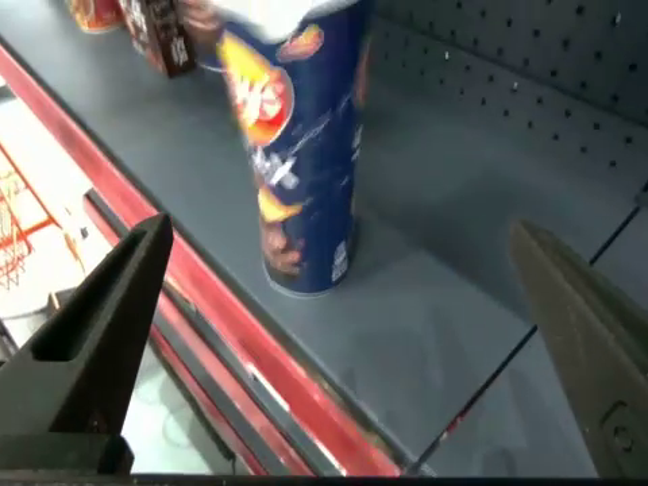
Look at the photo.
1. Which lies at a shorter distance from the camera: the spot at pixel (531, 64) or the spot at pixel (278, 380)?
Of the spot at pixel (531, 64) and the spot at pixel (278, 380), the lower depth value goes to the spot at pixel (278, 380).
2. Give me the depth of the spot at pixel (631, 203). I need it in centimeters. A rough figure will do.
The spot at pixel (631, 203) lies at roughly 37 cm from the camera.
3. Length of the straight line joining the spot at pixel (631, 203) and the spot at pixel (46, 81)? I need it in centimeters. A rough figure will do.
The direct distance between the spot at pixel (631, 203) and the spot at pixel (46, 81) works out to 62 cm.
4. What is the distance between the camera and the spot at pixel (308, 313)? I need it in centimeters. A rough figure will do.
The depth of the spot at pixel (308, 313) is 31 cm.
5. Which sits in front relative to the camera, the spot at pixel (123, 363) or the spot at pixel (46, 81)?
When the spot at pixel (123, 363) and the spot at pixel (46, 81) are compared by distance to the camera, the closer is the spot at pixel (123, 363).
